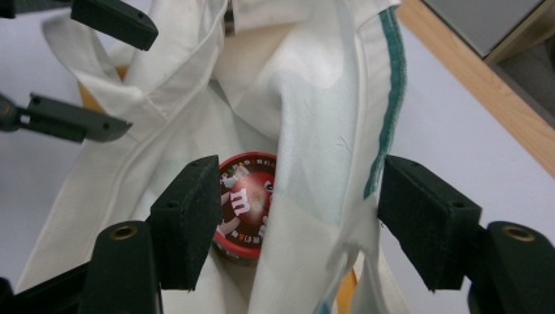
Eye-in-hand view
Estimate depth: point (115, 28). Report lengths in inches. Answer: 6.1 inches.
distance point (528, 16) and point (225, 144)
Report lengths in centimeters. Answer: 135.4 centimeters.
